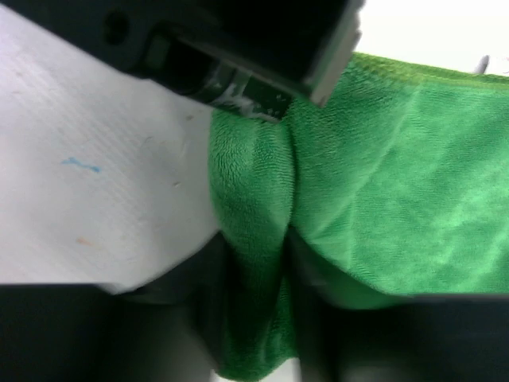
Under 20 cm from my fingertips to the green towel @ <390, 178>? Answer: Yes.
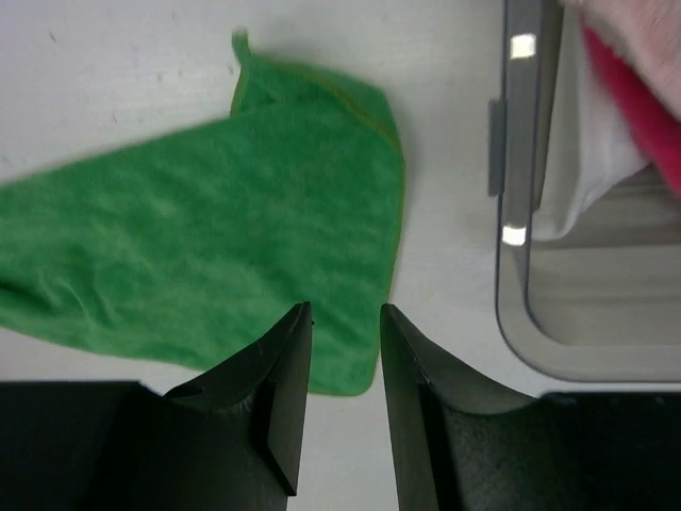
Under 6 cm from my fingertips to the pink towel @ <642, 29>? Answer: No.
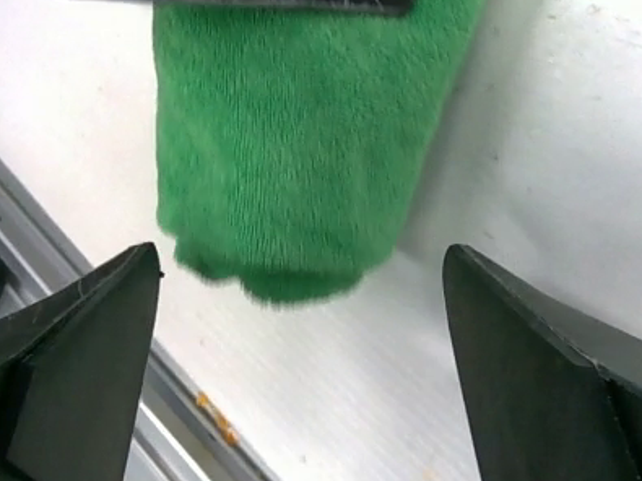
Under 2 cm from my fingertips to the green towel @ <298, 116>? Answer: No.
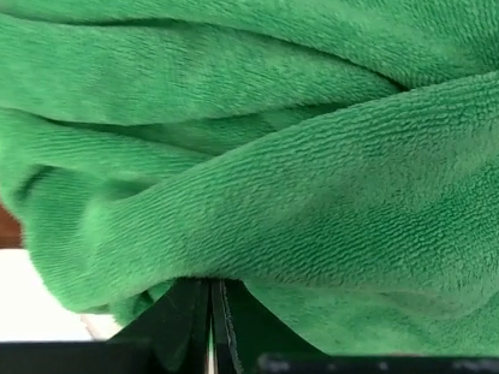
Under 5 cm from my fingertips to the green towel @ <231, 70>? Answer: No.
